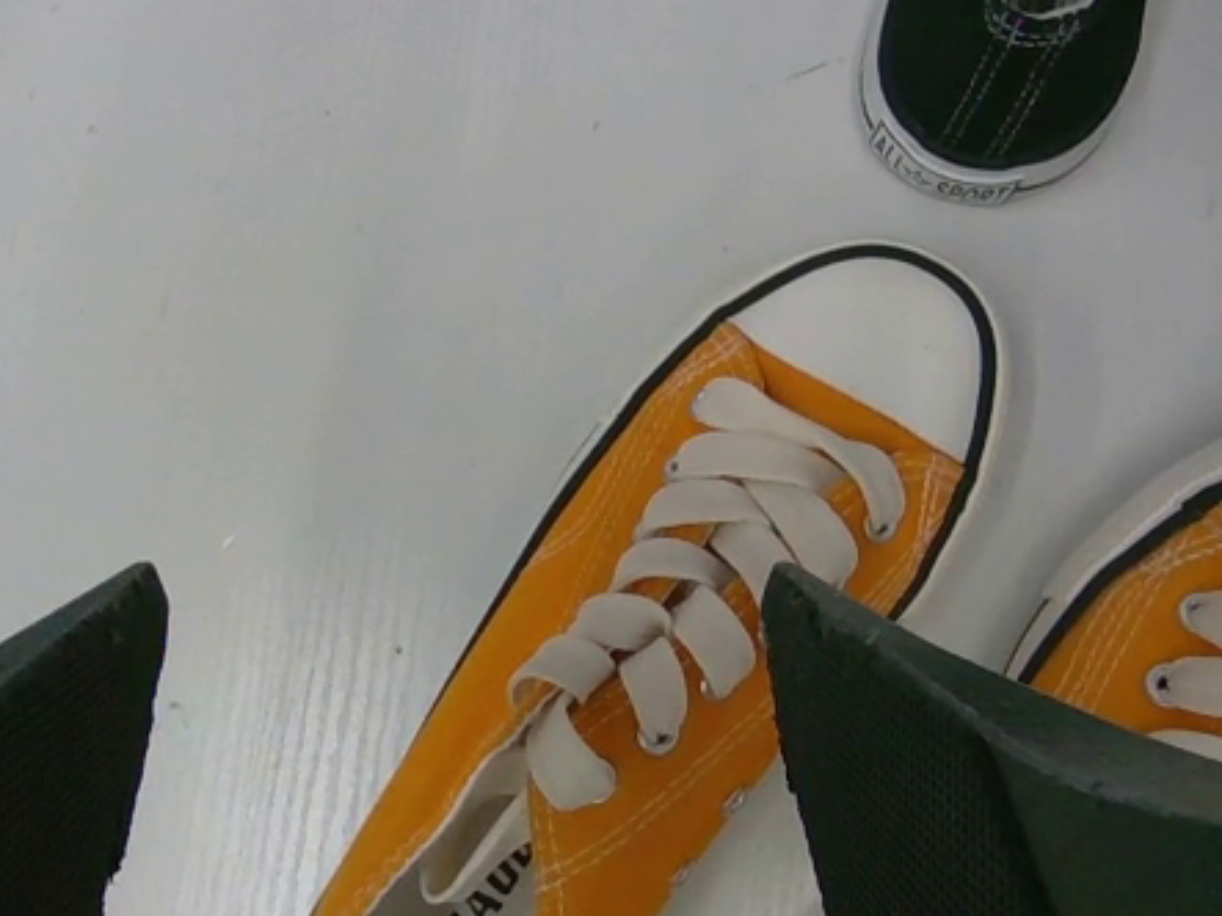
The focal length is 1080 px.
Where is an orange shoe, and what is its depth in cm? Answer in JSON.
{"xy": [812, 431], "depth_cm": 23.5}
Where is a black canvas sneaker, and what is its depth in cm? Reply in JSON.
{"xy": [1002, 51], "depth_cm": 22.9}
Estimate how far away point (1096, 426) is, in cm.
26.9
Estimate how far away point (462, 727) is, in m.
0.239
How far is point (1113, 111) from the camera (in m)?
0.276
